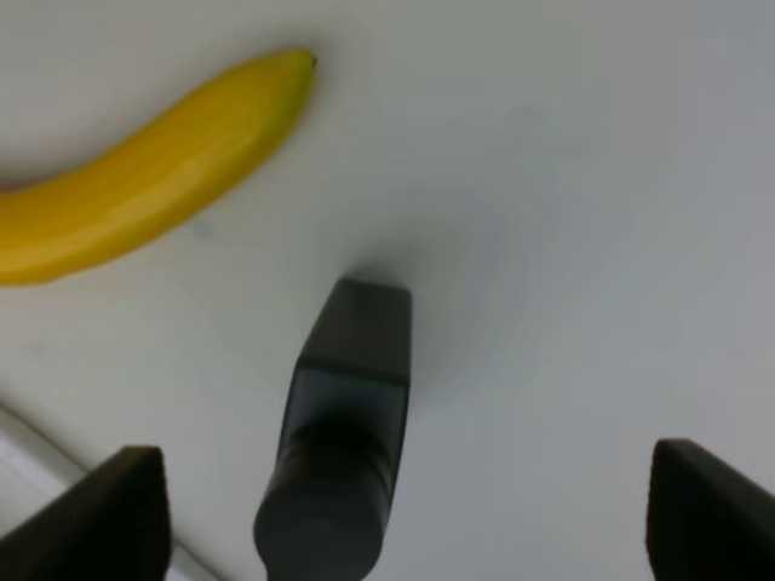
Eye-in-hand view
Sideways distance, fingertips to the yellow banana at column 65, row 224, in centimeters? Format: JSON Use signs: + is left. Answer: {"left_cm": 12.2}
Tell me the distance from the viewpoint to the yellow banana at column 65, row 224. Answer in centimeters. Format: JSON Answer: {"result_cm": 27.2}
